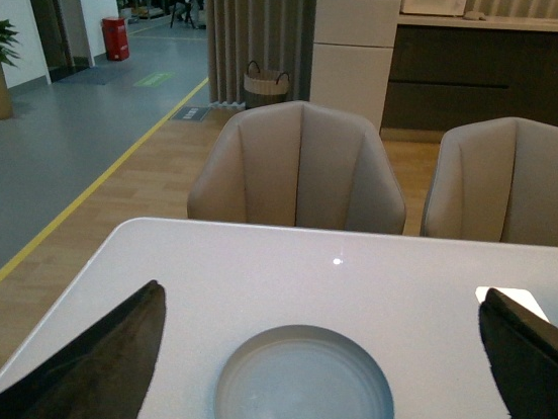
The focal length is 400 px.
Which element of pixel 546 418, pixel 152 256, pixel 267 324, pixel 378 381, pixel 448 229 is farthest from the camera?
pixel 448 229

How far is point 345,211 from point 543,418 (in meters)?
0.852

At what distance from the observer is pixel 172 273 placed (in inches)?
26.72

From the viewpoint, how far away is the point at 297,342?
1.723 feet

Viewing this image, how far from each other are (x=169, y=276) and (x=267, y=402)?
11.60 inches

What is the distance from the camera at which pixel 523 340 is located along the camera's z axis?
80mm

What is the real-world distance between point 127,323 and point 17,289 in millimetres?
1861

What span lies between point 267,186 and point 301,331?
0.450 metres

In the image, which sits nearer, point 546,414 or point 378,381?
point 546,414

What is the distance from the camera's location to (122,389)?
80 mm

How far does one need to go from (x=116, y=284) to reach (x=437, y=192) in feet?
2.110

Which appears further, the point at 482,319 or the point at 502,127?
the point at 502,127

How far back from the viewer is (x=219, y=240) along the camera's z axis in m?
0.776

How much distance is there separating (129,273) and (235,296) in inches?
7.34

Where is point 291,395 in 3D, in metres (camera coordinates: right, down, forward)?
(0.015, 0.214, 0.460)

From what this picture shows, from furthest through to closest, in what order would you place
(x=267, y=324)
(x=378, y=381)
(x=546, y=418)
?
(x=267, y=324) → (x=378, y=381) → (x=546, y=418)

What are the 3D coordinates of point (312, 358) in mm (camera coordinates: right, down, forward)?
(43, 188, 505)

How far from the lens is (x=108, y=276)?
2.179 ft

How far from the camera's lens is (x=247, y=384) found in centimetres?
47.8

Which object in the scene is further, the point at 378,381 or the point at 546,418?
the point at 378,381

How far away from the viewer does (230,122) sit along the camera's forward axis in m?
0.901

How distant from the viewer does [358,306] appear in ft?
1.995

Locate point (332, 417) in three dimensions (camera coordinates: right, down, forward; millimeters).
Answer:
(58, 227, 436)
